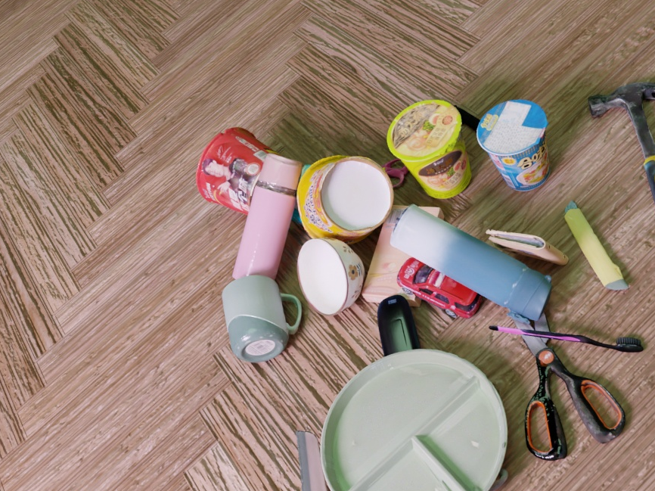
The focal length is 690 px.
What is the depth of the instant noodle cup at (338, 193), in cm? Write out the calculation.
Edge pixels: (296, 198), (393, 198)
Actual span parallel to the image plane ~ 14.2 cm
Span in the image = 393 - 296 = 97 px
Distance from the camera = focal length * actual span / span in the image = 690 * 14.2 / 97 = 101.0 cm
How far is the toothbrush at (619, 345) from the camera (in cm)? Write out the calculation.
Edge pixels: (490, 329), (641, 343)
Actual span parallel to the image plane ~ 19.0 cm
Span in the image = sqrt((641 - 490)**2 + (343 - 329)**2) = 152 px
Distance from the camera = focal length * actual span / span in the image = 690 * 19.0 / 152 = 86.2 cm
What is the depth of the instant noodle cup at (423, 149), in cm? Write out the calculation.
Edge pixels: (434, 99), (435, 198)
Actual span parallel to the image plane ~ 14.8 cm
Span in the image = sqrt((435 - 434)**2 + (198 - 99)**2) = 99 px
Distance from the camera = focal length * actual span / span in the image = 690 * 14.8 / 99 = 103.2 cm
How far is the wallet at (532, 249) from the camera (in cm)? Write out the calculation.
Edge pixels: (486, 231), (566, 256)
Actual span parallel to the image plane ~ 11.1 cm
Span in the image = sqrt((566 - 486)**2 + (256 - 231)**2) = 84 px
Distance from the camera = focal length * actual span / span in the image = 690 * 11.1 / 84 = 91.2 cm
